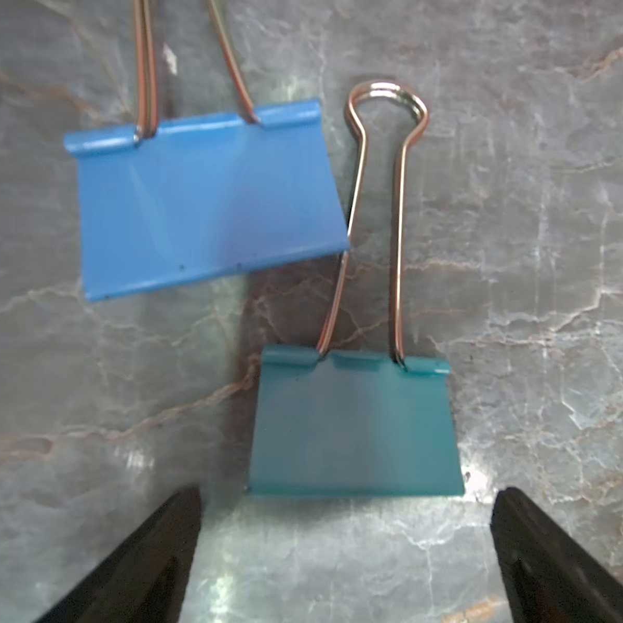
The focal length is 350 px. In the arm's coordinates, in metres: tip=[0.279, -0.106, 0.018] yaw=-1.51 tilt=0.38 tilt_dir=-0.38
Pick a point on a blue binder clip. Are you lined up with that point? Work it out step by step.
Blue binder clip: pixel (354, 420)
Spot straight below the gripper: (341, 486)
Offset right in the image ≈ 0.002 m
Offset up in the image ≈ 0.025 m
Image right, in the arm's axes = (cos(yaw), sin(yaw)) = (cos(-1.51), sin(-1.51)) = (0.061, -0.998)
Image up, in the arm's axes = (-sin(yaw), cos(yaw)) = (0.998, 0.061)
Move = offset right · image right + offset up · image up = 0.002 · (0.061, -0.998) + 0.025 · (0.998, 0.061) = (0.025, 0.000) m
Target = tip + move = (0.279, -0.106) + (0.025, 0.000) = (0.304, -0.106) m
Length of the move = √(0.025² + 0.000²) = 0.025 m
Lined up (within 0.02 m)? 0.025 ≥ 0.02, so no
